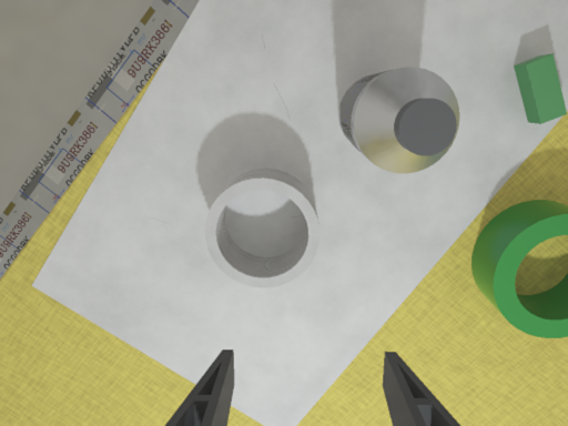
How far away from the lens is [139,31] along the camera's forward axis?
120.1cm

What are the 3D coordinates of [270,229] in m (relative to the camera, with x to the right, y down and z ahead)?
(-0.013, 0.015, 0.407)

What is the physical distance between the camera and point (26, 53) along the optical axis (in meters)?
0.856

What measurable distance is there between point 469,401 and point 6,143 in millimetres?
1104

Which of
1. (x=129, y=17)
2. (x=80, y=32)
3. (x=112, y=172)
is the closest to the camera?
(x=112, y=172)

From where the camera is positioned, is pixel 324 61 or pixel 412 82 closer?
pixel 412 82

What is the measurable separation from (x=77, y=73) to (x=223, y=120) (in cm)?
90.0

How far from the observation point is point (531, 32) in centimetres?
35.6

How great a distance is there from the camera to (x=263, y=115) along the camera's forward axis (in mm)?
380

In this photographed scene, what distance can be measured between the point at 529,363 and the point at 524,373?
12 mm

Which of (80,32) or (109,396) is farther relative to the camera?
(80,32)

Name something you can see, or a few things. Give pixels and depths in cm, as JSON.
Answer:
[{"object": "bottle", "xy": [408, 123], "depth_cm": 23.0}, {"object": "block", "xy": [540, 89], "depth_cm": 34.7}]

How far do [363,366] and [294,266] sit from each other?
0.154m

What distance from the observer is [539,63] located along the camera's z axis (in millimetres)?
343

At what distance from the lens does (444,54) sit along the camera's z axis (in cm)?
36.3

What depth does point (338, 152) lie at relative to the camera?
0.386m

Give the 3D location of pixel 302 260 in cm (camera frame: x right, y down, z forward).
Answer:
(1.5, 3.9, 36.3)

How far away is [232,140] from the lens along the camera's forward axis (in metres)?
0.386
